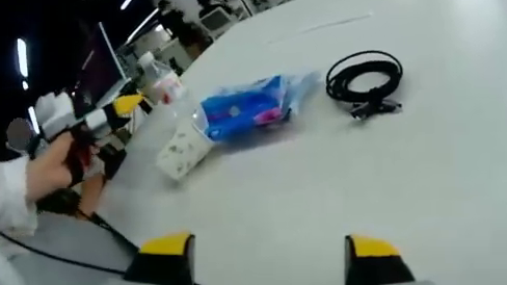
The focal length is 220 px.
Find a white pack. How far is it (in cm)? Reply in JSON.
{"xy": [182, 149], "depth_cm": 28.9}
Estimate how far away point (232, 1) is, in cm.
300.1
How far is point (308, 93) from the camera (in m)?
0.32
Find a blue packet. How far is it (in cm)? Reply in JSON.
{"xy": [249, 106], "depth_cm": 31.0}
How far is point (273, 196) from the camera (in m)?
0.22
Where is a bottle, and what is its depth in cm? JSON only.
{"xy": [162, 80], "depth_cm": 38.5}
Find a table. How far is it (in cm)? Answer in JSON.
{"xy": [446, 159], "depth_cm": 14.7}
